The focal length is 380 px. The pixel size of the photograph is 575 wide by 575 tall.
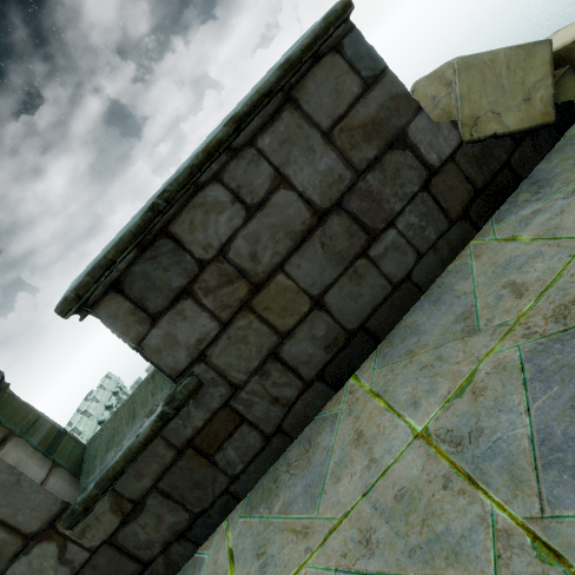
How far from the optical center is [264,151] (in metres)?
2.20

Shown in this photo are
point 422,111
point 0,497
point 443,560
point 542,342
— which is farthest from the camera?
point 422,111

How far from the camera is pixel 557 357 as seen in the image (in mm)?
1576

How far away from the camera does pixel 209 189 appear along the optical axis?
2.14 m

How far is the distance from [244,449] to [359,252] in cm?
144

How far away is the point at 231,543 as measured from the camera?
2138 millimetres

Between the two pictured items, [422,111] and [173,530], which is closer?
[173,530]

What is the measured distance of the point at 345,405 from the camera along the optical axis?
2311 millimetres

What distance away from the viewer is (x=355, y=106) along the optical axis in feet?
7.64

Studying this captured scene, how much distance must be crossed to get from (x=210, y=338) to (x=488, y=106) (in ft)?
7.46

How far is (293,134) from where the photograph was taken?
2.25 meters

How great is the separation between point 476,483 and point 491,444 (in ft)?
0.53

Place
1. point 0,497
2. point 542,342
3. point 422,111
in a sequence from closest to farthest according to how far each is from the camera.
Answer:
point 542,342 → point 0,497 → point 422,111

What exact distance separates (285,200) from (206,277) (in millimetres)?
654

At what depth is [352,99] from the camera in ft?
7.62

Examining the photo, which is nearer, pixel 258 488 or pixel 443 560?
pixel 443 560

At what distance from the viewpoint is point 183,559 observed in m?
2.30

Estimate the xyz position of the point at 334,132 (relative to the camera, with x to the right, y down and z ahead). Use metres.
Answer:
(0.26, -0.93, 2.32)

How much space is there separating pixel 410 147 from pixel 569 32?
1.41m

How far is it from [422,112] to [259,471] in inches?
98.1

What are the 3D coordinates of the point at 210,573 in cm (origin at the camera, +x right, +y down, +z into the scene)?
(-45, 163, 208)

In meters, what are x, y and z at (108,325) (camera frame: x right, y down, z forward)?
(-1.03, 0.22, 2.06)

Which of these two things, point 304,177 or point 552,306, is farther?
point 304,177
